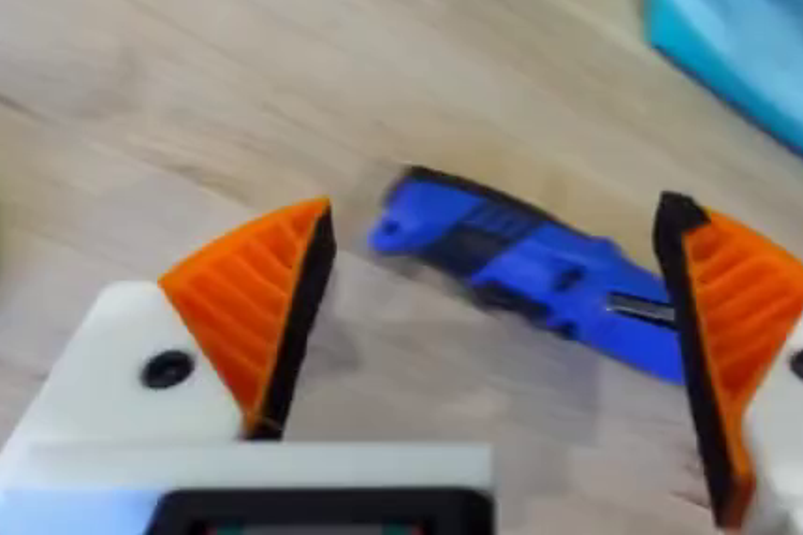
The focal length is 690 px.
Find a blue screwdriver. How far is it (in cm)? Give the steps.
Location: (517, 268)
Opposite edges: (521, 314), (562, 224)
Span in the image = √((562 − 521)² + (314 − 224)²) = 99 px
Real span ≈ 4.6 cm
Distance = focal length × real span / span in the image = 690 × 4.6 / 99 = 32.1 cm
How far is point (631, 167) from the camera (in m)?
0.389
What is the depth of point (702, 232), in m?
0.181
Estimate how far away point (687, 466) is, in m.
0.353
